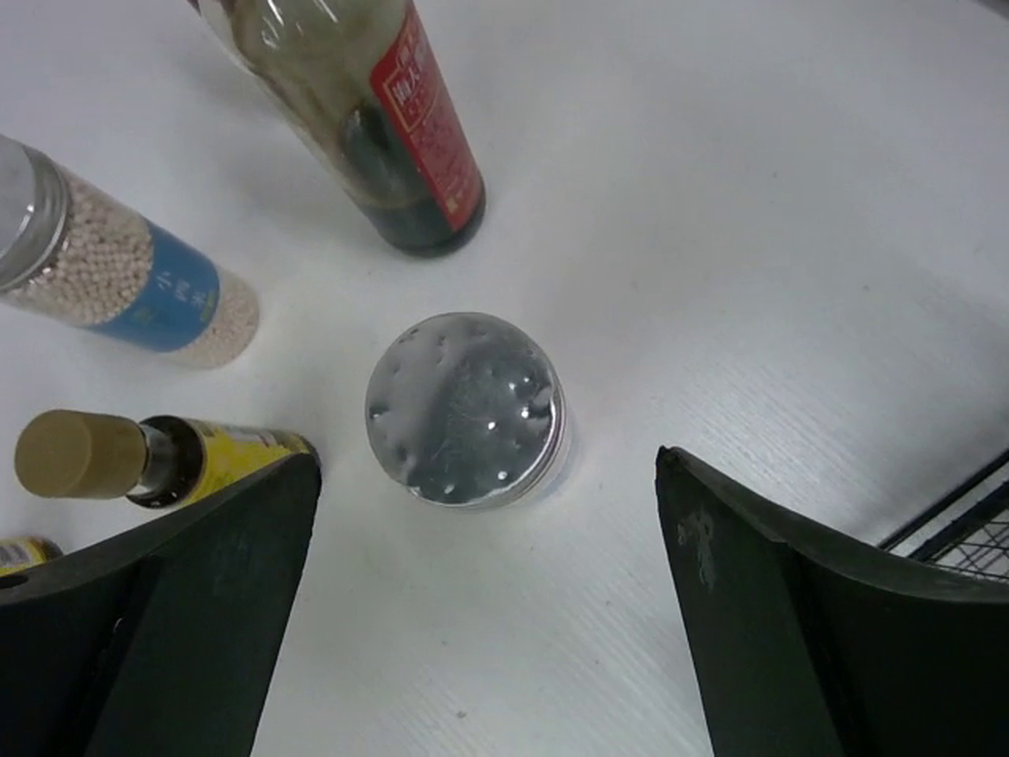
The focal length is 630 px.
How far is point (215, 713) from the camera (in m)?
0.10
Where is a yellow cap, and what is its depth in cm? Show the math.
Pixel: (71, 453)
Edge pixels: (81, 412), (81, 497)
Apparent size = 497 - 412 = 85 px
Physical size ≈ 2.7 cm
Distance from the camera = focal length · physical size / apparent size = 630 · 2.7 / 85 = 20.0 cm
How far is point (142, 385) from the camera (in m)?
0.36
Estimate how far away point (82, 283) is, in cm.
24.1
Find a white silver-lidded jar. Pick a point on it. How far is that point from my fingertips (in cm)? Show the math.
Where the fingertips would meet: pixel (485, 463), depth ≈ 14.9 cm
White silver-lidded jar: pixel (464, 406), depth ≈ 17.3 cm
Ahead = object depth - fingertip depth = 17.3 - 14.9 = 2.4 cm
Right of the fingertips ≈ -0.7 cm
Down from the fingertips ≈ -1.3 cm
Distance = √(ahead² + right² + down²) = √(2.4² + (-0.7)² + (-1.3)²) = 2.8 cm
